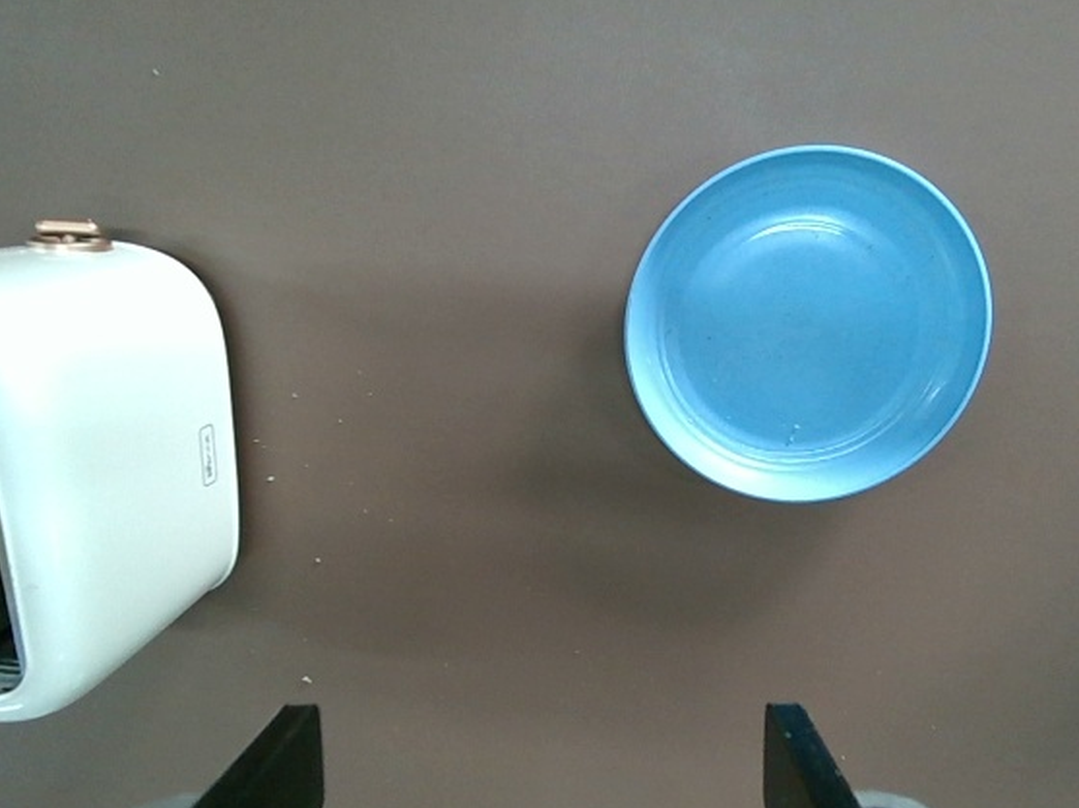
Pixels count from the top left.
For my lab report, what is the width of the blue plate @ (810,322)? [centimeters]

19.8 cm.

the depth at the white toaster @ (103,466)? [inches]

14.3 in.

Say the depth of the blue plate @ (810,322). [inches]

17.0 in.

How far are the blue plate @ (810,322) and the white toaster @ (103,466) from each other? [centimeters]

37.8 cm.

